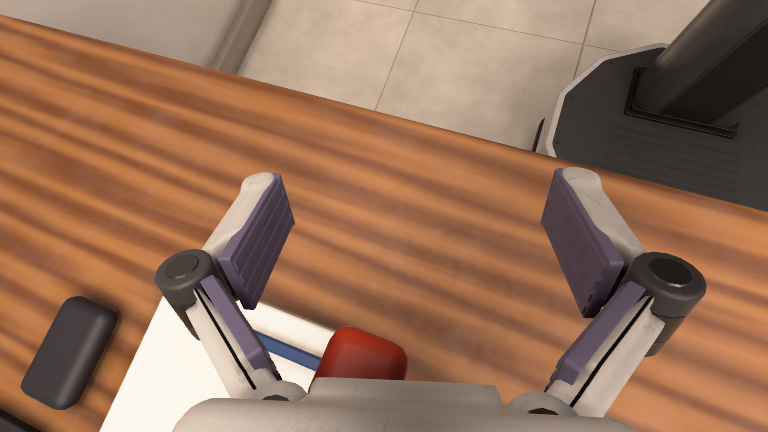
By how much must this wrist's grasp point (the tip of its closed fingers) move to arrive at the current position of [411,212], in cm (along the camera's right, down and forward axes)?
(1.7, 0.4, 22.9)

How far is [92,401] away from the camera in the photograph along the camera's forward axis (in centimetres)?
35.7

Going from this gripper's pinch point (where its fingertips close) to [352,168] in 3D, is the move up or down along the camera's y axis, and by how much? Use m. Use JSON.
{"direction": "up", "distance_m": 0.043}

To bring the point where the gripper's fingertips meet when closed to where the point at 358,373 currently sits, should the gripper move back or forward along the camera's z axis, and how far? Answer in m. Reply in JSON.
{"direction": "back", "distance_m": 0.041}

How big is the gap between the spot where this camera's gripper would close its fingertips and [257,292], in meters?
0.064

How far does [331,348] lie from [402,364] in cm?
2.0

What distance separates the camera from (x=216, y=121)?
0.421 meters

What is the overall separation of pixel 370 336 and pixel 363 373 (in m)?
0.010

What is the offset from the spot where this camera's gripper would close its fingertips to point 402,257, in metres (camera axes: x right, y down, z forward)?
(0.007, 0.048, 0.219)

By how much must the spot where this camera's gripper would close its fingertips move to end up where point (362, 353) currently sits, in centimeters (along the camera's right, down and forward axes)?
(-1.7, 4.5, -3.8)

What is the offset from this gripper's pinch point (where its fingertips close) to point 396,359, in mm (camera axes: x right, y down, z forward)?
(-8, 46, -38)

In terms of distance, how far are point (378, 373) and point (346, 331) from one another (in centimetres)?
1.4

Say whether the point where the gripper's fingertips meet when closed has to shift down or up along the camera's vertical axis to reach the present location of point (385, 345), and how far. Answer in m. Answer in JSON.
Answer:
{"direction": "down", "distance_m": 0.043}

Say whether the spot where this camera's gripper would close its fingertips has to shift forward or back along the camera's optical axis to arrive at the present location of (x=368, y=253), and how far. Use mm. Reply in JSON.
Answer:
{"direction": "forward", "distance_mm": 224}

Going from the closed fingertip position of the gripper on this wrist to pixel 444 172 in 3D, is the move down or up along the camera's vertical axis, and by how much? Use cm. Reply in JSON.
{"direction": "up", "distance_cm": 3.7}

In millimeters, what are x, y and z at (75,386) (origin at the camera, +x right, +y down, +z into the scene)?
(-295, 163, 344)

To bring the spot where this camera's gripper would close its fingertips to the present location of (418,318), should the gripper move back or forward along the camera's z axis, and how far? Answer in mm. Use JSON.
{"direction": "forward", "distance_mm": 203}

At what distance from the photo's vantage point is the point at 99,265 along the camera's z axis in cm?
39.3

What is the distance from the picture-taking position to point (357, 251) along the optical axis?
0.361 metres

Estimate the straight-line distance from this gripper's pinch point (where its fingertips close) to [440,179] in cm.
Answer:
24.0
